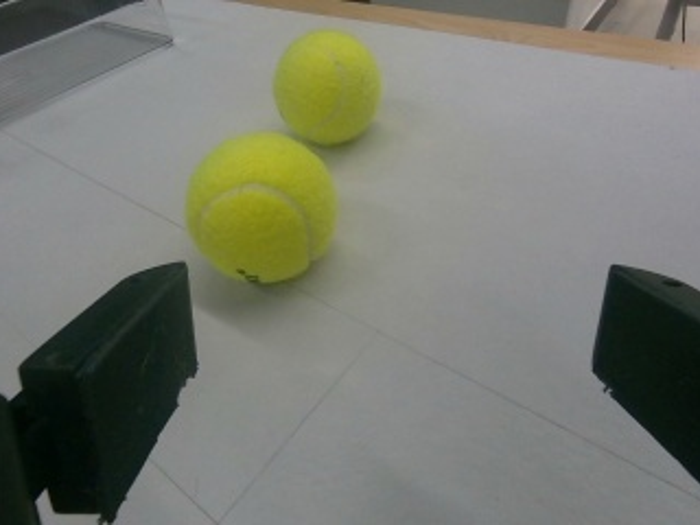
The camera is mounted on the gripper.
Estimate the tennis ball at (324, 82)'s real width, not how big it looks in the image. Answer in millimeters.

62

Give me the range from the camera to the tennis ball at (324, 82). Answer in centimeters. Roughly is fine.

26

